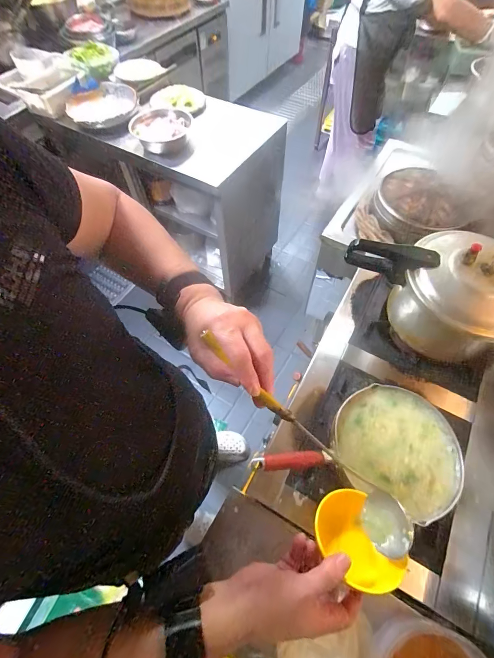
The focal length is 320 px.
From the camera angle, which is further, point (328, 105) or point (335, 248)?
point (328, 105)

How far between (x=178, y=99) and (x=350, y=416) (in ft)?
4.332

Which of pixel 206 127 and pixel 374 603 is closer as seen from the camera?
pixel 374 603

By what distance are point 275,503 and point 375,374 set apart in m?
0.337

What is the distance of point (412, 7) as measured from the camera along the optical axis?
1.087 meters

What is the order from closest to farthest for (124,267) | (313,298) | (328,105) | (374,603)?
(124,267), (374,603), (313,298), (328,105)

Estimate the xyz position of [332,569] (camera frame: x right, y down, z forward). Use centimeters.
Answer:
(9.1, 25.8, 34.2)

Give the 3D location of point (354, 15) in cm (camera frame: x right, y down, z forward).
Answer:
(40.7, -118.4, 120.1)

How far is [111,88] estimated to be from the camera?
1258 millimetres

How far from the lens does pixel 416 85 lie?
5.039 ft

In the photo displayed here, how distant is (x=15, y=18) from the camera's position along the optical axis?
54.78 inches

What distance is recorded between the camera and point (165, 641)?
309 mm

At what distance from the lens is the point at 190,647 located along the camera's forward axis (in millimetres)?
307

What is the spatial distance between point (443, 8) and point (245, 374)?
1.436 metres

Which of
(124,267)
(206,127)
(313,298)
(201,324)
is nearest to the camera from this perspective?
(201,324)

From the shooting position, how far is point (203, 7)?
178.5cm

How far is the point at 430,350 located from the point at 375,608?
18.86 inches

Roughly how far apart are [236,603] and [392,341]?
0.614 meters

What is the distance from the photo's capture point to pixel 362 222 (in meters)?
0.956

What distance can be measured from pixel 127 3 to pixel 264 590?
100.53 inches

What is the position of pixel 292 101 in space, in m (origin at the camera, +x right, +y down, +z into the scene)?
(0.321, -1.613, 2.253)

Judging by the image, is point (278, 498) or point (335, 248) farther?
point (335, 248)

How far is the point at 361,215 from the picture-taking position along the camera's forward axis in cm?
95.8
